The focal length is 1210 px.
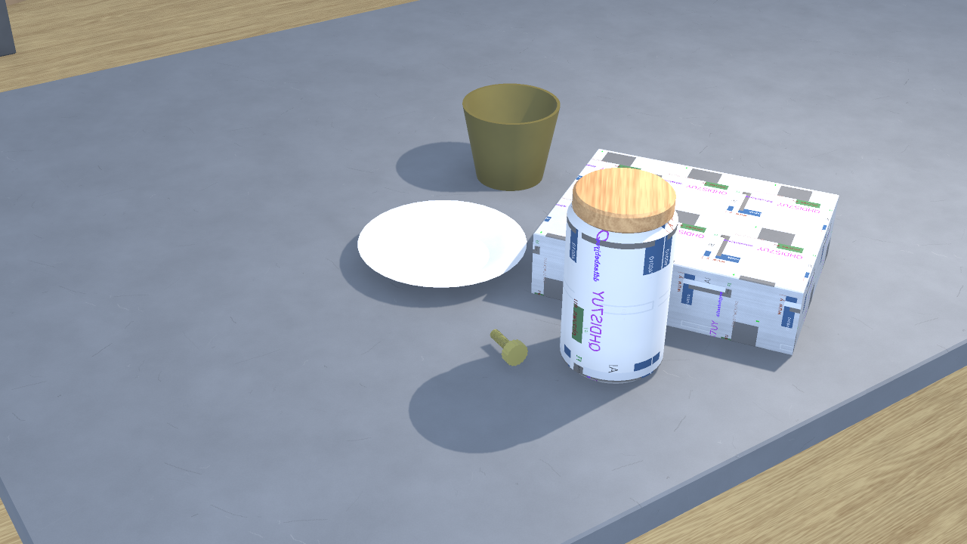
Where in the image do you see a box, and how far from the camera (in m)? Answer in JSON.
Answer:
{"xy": [721, 251], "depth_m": 0.947}

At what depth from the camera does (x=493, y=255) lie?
3.405 ft

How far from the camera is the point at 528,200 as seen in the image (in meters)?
1.13

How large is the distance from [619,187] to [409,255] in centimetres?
25.1

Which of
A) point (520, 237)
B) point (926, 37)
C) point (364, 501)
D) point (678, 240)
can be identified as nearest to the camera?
point (364, 501)

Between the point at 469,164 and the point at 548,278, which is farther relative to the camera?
the point at 469,164

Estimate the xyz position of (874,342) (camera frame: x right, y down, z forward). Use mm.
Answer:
(305, 55, 945)

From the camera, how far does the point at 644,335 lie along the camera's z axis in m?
0.87

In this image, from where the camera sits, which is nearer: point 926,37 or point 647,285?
point 647,285

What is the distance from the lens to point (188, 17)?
10.997ft

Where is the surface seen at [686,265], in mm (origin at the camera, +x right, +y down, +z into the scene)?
(155, -5, 929)

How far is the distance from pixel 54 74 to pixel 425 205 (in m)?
2.22

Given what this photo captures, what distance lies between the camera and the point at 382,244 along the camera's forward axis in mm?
1043

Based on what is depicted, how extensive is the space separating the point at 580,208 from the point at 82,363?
39.3cm

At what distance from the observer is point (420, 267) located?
3.357 ft

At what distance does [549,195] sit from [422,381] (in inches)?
12.05

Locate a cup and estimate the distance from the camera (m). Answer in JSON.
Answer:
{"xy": [510, 144], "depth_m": 1.110}

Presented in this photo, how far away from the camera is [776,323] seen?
92.0cm

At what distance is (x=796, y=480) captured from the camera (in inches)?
70.36
